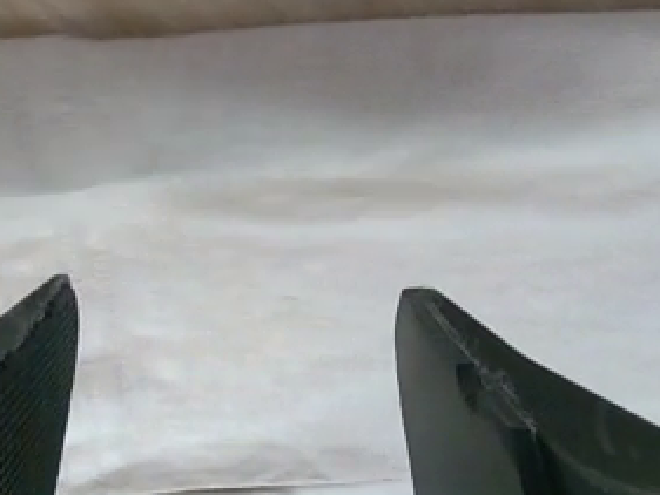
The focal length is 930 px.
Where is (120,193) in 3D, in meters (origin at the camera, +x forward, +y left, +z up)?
(0.179, 0.041, 0.011)

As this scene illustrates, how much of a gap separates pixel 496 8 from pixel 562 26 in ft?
0.041

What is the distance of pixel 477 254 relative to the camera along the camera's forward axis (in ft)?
0.648

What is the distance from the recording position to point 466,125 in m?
0.173

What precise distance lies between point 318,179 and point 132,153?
36 millimetres

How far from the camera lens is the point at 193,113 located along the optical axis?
167 mm

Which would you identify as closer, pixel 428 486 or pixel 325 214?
pixel 428 486

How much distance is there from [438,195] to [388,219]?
0.011m

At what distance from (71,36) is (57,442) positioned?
6.8cm

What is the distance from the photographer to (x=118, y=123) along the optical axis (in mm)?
167

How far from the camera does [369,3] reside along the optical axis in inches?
6.06

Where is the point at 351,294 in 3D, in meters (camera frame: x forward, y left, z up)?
(0.204, -0.004, -0.010)

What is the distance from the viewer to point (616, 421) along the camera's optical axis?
3.70 inches

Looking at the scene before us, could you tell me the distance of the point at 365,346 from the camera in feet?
0.710

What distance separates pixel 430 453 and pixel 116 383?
4.46 inches

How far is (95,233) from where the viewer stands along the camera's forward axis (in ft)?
0.609

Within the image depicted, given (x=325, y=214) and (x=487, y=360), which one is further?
(x=325, y=214)

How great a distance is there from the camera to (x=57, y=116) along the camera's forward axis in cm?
16.5

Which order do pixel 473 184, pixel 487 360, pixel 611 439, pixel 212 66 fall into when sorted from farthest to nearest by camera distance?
pixel 473 184, pixel 212 66, pixel 487 360, pixel 611 439

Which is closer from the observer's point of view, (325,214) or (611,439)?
(611,439)

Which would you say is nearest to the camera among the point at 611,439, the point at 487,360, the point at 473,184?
the point at 611,439

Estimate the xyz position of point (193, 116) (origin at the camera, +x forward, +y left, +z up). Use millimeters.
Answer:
(167, 25, 24)

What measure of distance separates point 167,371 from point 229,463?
1.62 inches
